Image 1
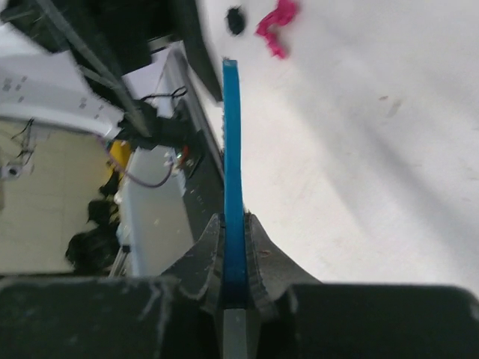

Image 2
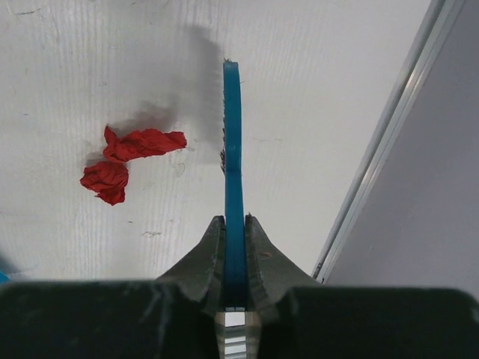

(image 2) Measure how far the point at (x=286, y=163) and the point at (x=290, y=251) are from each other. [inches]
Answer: About 4.9 inches.
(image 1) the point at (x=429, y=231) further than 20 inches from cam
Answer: no
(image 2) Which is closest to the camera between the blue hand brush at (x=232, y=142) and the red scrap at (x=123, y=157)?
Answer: the blue hand brush
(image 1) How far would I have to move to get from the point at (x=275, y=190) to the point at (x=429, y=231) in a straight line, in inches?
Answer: I'd say 7.6 inches.
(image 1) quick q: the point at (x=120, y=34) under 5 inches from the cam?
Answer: no
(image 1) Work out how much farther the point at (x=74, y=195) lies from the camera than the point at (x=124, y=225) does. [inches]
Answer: It's 78.1 inches farther away.
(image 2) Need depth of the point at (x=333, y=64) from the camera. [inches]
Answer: About 10.4 inches.
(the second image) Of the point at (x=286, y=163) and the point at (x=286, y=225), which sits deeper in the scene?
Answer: The point at (x=286, y=225) is farther.
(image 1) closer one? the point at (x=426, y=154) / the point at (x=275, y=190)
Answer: That would be the point at (x=426, y=154).
